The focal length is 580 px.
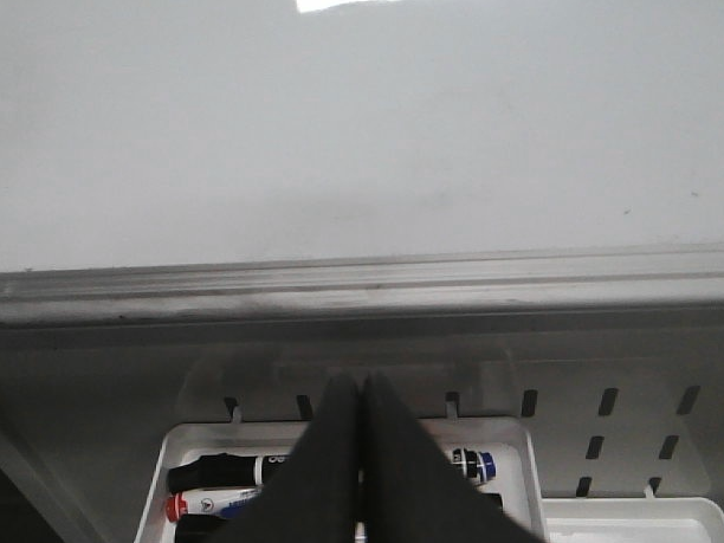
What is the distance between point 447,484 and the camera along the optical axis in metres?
0.075

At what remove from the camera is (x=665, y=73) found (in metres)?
0.189

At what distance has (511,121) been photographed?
19.5 centimetres

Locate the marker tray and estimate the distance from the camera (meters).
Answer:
(170, 463), 0.320 meters

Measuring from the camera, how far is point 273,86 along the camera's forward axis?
203 millimetres

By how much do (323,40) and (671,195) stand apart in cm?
12.8

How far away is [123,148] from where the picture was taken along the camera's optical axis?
21.0cm

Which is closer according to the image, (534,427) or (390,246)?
(390,246)

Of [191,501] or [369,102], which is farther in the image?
[191,501]

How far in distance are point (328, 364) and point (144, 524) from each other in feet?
0.393

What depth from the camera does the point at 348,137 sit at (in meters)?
0.201

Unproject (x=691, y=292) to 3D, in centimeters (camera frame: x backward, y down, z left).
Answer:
(-18.6, 0.7, -10.5)

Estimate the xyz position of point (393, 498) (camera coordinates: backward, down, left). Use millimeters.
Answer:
(-72, 28, -4)

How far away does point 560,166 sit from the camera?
0.193 metres

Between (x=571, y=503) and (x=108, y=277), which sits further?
(x=571, y=503)

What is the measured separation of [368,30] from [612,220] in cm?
10.5

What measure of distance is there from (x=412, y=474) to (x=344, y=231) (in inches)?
5.16

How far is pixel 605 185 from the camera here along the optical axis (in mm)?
192
